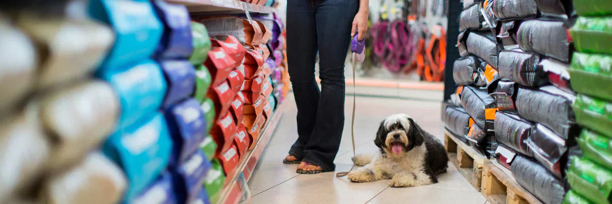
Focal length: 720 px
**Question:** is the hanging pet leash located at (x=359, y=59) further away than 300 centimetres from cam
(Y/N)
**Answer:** Y

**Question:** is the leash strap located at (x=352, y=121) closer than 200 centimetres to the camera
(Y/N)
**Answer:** N

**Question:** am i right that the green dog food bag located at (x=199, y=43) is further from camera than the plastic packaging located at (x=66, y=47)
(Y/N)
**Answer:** Y

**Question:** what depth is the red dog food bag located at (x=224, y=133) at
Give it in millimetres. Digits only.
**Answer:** 2867

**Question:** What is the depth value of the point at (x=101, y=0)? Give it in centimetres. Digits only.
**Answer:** 201.8

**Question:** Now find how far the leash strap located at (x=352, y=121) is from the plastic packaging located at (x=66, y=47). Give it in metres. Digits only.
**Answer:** 2.689

